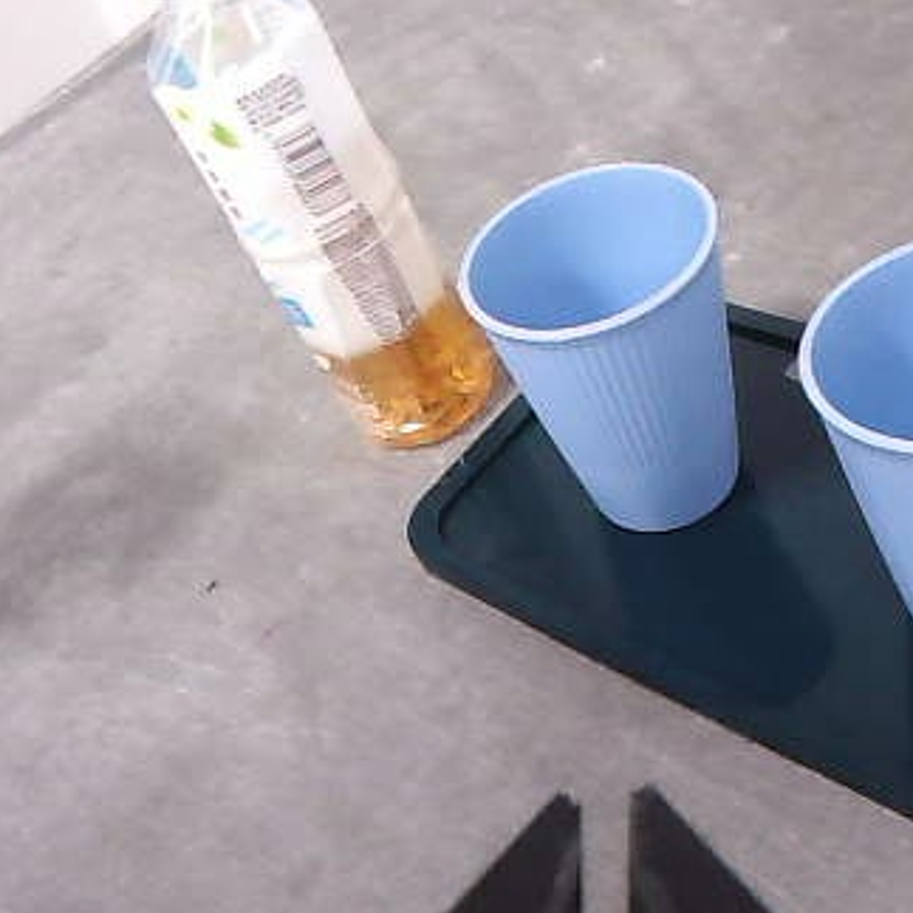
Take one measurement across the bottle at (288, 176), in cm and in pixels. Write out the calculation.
Actual size ≈ 6.2 cm
Edges: (226, 214), (372, 127)
Apparent size = √((372 − 226)² + (214 − 127)²) = 170 px
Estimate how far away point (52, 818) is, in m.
0.456
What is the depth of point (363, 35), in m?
0.794
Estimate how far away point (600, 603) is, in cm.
44.1
